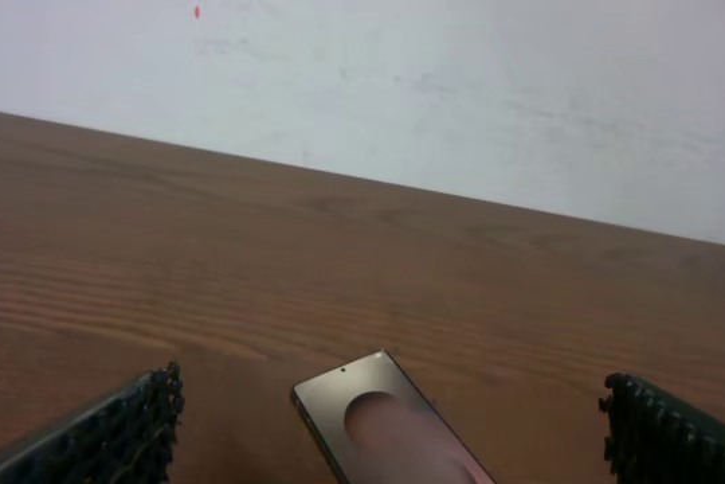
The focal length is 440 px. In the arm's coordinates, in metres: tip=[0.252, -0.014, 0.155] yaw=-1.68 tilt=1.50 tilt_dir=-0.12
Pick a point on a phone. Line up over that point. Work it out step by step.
Phone: at (390, 433)
Going straight down, the gripper lands: below the image
Offset right in the image: about 0.028 m
Offset up in the image: about 0.108 m
Image right, in the arm's axes = (cos(yaw), sin(yaw)) = (cos(-1.68), sin(-1.68)) = (-0.109, -0.994)
Image up, in the arm's axes = (-sin(yaw), cos(yaw)) = (0.994, -0.109)
Move = offset right * image right + offset up * image up = 0.028 * (-0.109, -0.994) + 0.108 * (0.994, -0.109) = (0.104, -0.040) m
New position = tip + move = (0.252, -0.014) + (0.104, -0.040) = (0.356, -0.054) m
Length of the move = sqrt(0.104^2 + (-0.040)^2) = 0.111 m
Already lined up (within 0.02 m)? 0.111 >= 0.02, so no
